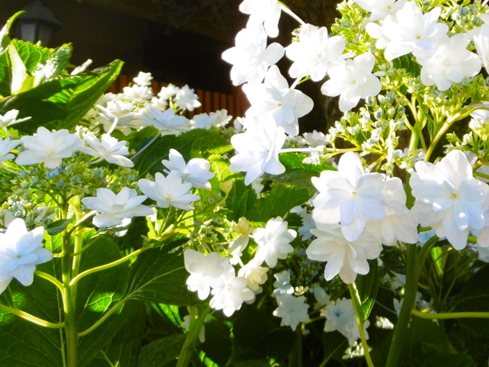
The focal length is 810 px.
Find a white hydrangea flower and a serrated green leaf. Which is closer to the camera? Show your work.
White hydrangea flower: at (449, 198), depth ~ 47.3 cm
Serrated green leaf: at (57, 99), depth ~ 65.5 cm
Comparison: 47.3 < 65.5
Answer: white hydrangea flower
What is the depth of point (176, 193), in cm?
52.6
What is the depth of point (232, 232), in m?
0.609
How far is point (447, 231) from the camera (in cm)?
46.7
